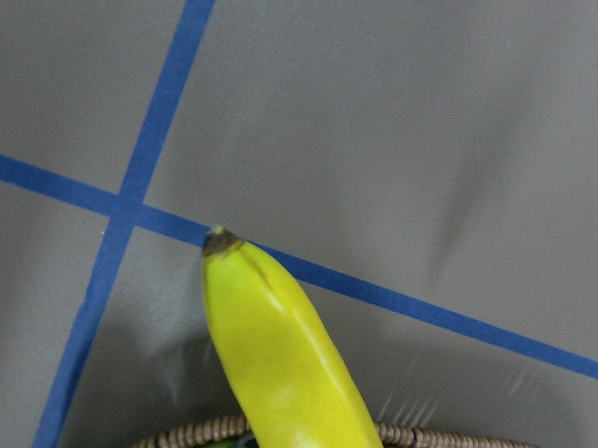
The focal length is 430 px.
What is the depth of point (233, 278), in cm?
13.7
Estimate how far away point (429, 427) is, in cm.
23.5
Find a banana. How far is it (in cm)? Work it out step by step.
Pixel: (295, 391)
Opposite edges: (225, 372), (322, 325)
Size in the image = sqrt((322 - 225)^2 + (372 - 325)^2) = 108 px
Real size: about 3.7 cm
Distance from the camera = focal length * real size / size in the image = 430 * 3.7 / 108 = 14.7 cm
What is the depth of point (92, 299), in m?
0.187
